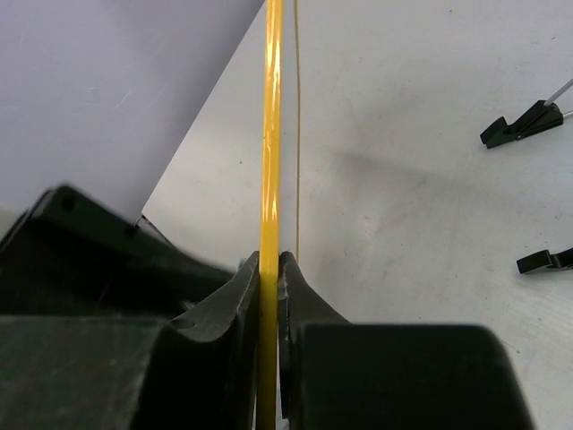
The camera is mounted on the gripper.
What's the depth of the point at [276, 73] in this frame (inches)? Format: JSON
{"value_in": 5.1}
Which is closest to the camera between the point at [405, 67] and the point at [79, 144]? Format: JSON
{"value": "point at [405, 67]"}
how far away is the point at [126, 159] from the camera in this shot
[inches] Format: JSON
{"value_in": 32.5}
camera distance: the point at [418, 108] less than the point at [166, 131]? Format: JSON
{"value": true}
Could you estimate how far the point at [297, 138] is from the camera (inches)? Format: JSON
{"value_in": 23.4}
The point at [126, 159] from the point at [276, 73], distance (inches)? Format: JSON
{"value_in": 31.3}
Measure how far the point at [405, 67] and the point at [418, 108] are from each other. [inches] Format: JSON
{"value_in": 3.3}
